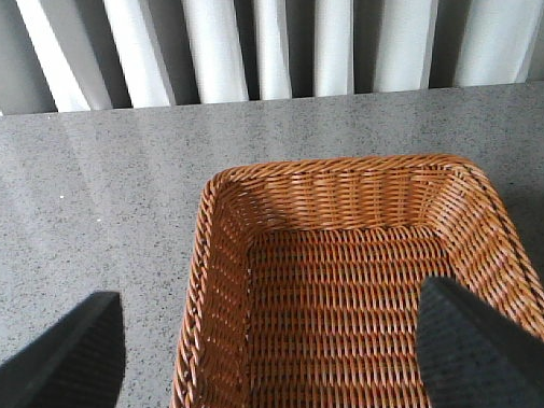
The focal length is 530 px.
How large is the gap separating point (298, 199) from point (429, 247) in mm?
122

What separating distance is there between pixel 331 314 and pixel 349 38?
13.60 inches

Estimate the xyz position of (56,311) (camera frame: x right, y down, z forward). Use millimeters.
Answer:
(-183, 91, 461)

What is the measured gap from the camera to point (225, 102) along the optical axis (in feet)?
2.224

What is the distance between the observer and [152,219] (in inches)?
20.98

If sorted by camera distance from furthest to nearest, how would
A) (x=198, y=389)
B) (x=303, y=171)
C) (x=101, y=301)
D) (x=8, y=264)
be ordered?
(x=8, y=264)
(x=303, y=171)
(x=198, y=389)
(x=101, y=301)

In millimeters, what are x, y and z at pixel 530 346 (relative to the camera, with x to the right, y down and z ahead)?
(40, 22, 82)

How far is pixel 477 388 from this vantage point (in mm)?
87

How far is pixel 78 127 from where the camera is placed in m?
0.658

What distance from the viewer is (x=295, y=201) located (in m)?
0.481

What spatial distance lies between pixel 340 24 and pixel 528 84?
26.0 cm

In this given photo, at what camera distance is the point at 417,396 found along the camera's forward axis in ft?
1.213

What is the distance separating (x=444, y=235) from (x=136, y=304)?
0.274 m

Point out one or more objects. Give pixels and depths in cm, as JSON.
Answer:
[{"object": "brown wicker basket", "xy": [220, 272], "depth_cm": 41.4}]

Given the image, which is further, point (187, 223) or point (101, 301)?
point (187, 223)

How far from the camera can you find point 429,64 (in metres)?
0.643

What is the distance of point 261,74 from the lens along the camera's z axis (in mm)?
657
